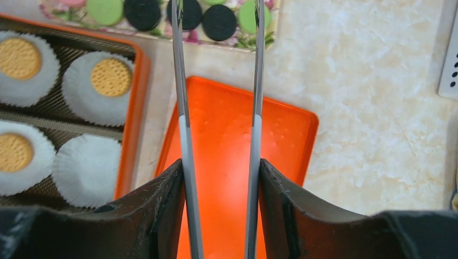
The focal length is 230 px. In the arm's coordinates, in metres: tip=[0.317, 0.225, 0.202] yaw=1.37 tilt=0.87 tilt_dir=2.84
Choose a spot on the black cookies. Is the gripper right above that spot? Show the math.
Black cookies: at (143, 12)
Spot straight below the gripper: (210, 144)
Offset right in the picture ≈ -0.086 m
Offset up in the picture ≈ 0.170 m
Picture right, in the arm's axes = (cos(yaw), sin(yaw)) = (cos(1.37), sin(1.37)) = (0.199, 0.980)
Picture up, in the arm's axes = (-sin(yaw), cos(yaw)) = (-0.980, 0.199)
Move = offset right · picture right + offset up · picture up = -0.086 · (0.199, 0.980) + 0.170 · (-0.980, 0.199) = (-0.184, -0.050) m
Target = tip + move = (0.317, 0.225) + (-0.184, -0.050) = (0.133, 0.175) m
Distance to move = √((-0.184)² + (-0.050)²) = 0.191 m
Lined up (within 0.02 m)? 0.191 ≥ 0.02, so no
